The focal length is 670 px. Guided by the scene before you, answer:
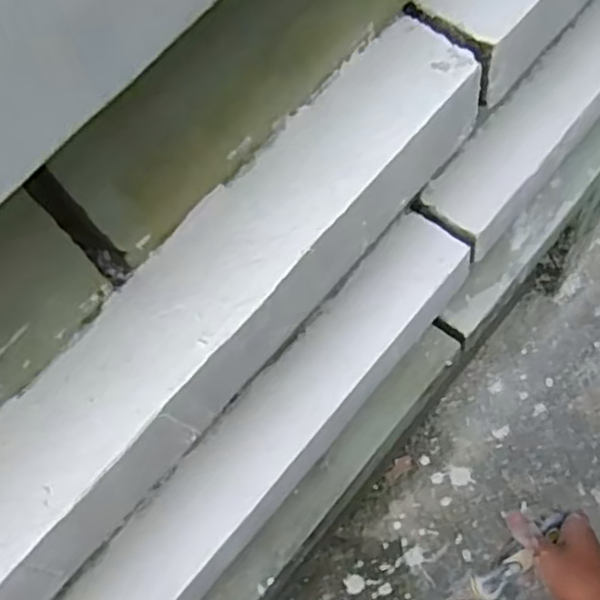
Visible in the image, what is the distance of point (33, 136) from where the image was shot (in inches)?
11.83

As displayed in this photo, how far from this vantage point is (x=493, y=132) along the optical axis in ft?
2.844

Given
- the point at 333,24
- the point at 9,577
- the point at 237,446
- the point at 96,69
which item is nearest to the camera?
the point at 96,69

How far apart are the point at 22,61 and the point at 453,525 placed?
4.372 ft

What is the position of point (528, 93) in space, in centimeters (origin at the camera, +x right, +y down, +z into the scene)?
(30.1, -26.5, 88.2)

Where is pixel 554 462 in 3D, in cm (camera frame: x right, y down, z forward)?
(58.2, 37.1, 141.1)

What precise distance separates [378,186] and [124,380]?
0.790 ft

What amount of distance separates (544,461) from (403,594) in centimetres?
44.0

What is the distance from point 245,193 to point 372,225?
10.7 centimetres

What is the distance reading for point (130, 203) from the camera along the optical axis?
1.564 feet

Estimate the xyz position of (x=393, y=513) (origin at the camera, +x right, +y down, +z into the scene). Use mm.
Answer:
(208, 478, 1423)

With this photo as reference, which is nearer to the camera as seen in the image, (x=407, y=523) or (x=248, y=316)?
(x=248, y=316)

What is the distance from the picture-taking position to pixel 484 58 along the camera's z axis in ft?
1.890

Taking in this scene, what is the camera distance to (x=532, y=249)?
3.606ft

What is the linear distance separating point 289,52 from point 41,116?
0.879 ft

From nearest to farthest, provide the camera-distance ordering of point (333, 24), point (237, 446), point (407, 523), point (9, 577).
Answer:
1. point (9, 577)
2. point (333, 24)
3. point (237, 446)
4. point (407, 523)

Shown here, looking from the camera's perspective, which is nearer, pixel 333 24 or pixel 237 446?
pixel 333 24

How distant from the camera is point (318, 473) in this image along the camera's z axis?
0.993 m

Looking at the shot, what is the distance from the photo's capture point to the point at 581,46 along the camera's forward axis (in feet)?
2.926

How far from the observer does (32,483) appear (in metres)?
0.467

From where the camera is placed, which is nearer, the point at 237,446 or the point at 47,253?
the point at 47,253

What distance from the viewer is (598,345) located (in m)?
1.512

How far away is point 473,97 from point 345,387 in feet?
1.118
